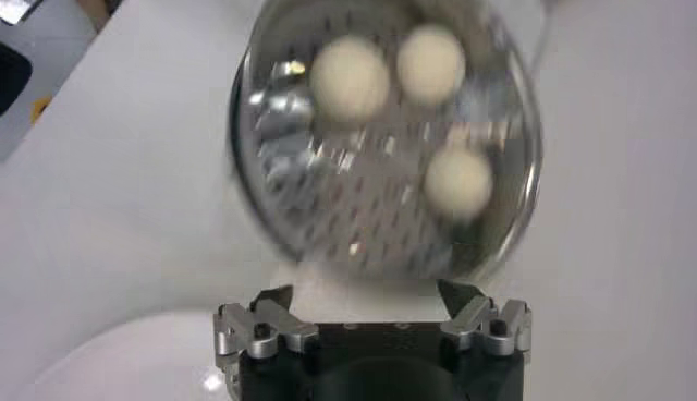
Estimate depth: the surface at (476, 250).
Answer:
13.7in.
What's the depth to the steamer seen at (387, 142)?
Answer:
14.5in.
distance camera the surface at (115, 210)
Answer:
15.3in.
how far away is the surface at (148, 191) from the camera in this shot
Answer:
15.9in.
Under 20in from the camera, the surface at (72, 23)? (Y/N)
Answer:
N.
Is the separation between the surface at (173, 321) and the camera under 6.1in? (Y/N)
Answer:
N.
please estimate depth for the surface at (306, 220)
Answer:
12.8in.
i need the depth for the surface at (498, 106)
Answer:
15.3in.
